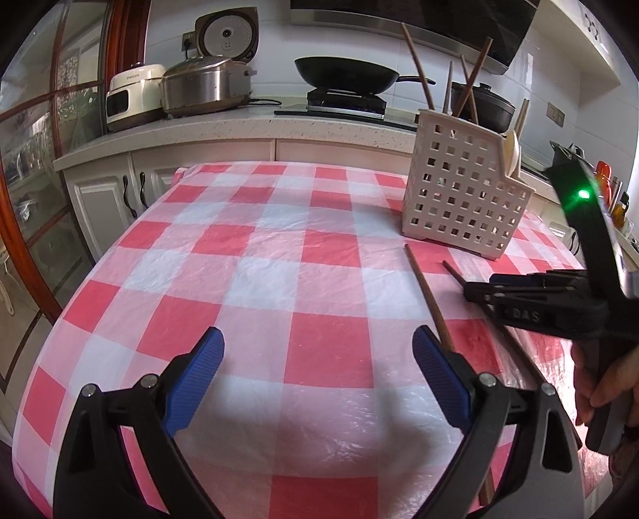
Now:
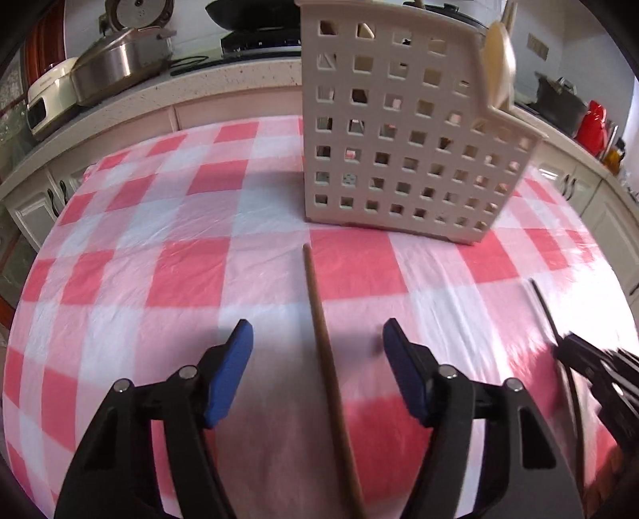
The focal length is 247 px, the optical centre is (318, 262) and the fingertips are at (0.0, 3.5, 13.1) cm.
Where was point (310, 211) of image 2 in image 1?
[406, 227]
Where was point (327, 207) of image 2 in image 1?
[416, 226]
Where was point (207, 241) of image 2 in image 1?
[340, 234]
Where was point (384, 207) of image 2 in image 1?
[448, 230]
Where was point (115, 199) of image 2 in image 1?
[235, 196]
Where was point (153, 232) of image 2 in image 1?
[290, 222]
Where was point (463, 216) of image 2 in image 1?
[490, 239]
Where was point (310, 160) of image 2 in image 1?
[415, 196]
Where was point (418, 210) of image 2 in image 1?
[466, 233]
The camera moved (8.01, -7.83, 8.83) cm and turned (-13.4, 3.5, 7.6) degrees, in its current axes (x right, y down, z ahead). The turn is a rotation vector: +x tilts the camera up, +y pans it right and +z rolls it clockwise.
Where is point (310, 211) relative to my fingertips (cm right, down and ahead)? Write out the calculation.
Match in image 1: (406, 227)
Lens distortion: too large to triangulate
Depth ≈ 17.0 cm
Right of the camera = (x − centre x) × depth / focal length = (310 − 318) × 17.0 / 247 = -0.6 cm
Down from the camera = (y − centre y) × depth / focal length = (211 − 262) × 17.0 / 247 = -3.5 cm
From the fingertips = (right, down, depth) − fingertips = (-0.6, -3.5, 17.0) − (0.0, 3.5, 13.1) = (-0.6, -7.0, 3.9) cm
Between the fingers? no
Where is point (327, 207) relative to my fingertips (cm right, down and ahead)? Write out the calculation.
Match in image 1: (416, 226)
Lens distortion: too large to triangulate
Depth ≈ 16.5 cm
Right of the camera = (x − centre x) × depth / focal length = (327 − 318) × 16.5 / 247 = 0.6 cm
Down from the camera = (y − centre y) × depth / focal length = (207 − 262) × 16.5 / 247 = -3.7 cm
From the fingertips = (right, down, depth) − fingertips = (0.6, -3.7, 16.5) − (0.0, 3.5, 13.1) = (0.6, -7.2, 3.4) cm
Between the fingers? no
